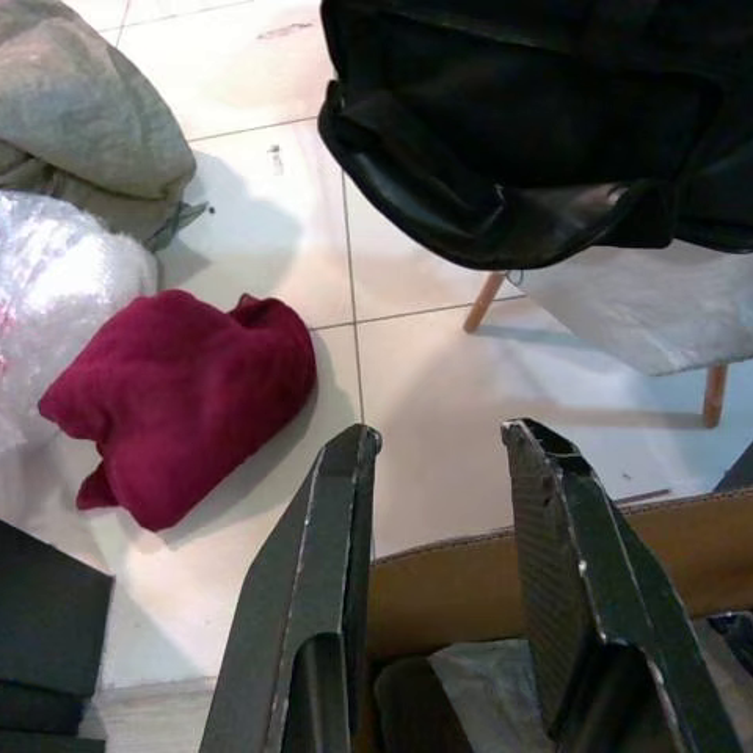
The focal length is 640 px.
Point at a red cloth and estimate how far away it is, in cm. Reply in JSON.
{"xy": [181, 385], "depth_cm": 80.8}
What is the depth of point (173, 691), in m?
0.742
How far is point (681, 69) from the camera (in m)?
0.390
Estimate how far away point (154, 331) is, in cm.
79.6
